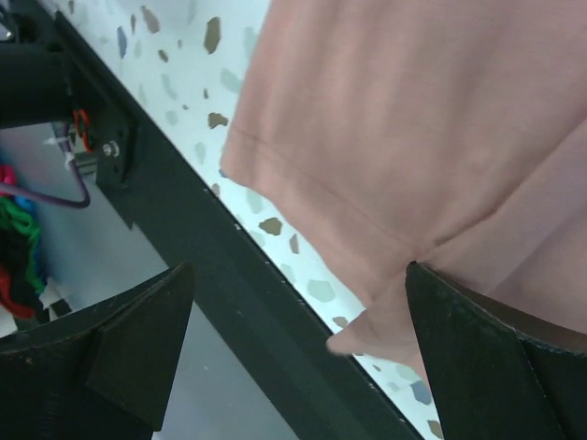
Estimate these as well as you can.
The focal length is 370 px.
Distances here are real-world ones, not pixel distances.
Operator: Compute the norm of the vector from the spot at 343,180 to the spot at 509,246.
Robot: Close to 3.1 inches.
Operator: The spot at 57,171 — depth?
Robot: Approximately 17.6 inches.
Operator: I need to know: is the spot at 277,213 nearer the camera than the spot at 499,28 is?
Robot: no
